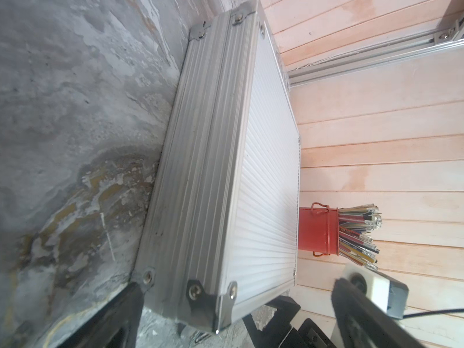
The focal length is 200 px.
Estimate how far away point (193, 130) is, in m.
0.134
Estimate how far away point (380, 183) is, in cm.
50.7
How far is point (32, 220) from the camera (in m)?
0.081
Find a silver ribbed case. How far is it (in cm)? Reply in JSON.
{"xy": [217, 257], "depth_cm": 9.8}
